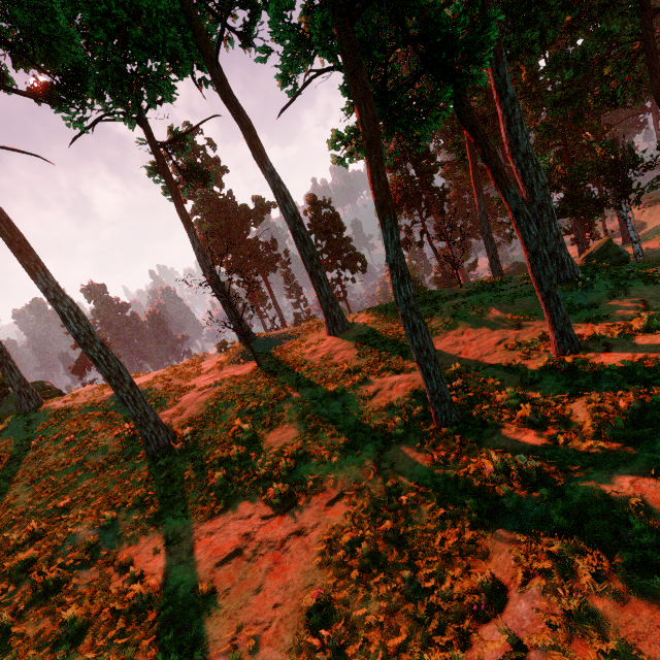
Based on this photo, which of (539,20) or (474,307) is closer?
(474,307)

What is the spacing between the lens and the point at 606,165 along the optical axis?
28.3 metres

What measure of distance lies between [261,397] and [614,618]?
1211 cm

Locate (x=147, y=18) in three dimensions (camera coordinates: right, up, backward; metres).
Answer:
(-8.21, 14.08, -14.89)

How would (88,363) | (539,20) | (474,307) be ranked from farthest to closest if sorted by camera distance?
(88,363), (539,20), (474,307)

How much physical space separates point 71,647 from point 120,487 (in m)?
5.92

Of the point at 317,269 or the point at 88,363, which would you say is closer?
the point at 317,269

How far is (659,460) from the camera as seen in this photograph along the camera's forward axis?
17.5ft

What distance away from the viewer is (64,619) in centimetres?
700

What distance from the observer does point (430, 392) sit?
948 cm

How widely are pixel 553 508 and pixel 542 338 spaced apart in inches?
359

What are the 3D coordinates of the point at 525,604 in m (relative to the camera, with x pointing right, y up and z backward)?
(2.72, -3.83, -4.60)

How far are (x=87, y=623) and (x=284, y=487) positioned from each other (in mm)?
4870

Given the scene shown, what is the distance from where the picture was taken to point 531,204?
16.2 m

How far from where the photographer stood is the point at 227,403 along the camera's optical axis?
14570mm

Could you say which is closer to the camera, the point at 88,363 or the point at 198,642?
the point at 198,642

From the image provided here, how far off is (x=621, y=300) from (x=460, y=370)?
8.40 metres

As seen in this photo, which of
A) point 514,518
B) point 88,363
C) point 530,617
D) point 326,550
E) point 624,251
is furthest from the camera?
point 88,363

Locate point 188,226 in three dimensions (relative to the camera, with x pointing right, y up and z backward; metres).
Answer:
(-8.80, 6.43, -20.47)

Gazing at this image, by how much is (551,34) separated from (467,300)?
23.4 meters

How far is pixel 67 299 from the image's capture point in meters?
11.5

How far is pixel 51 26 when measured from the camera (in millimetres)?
10727

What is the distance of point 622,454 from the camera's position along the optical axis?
6.24 m
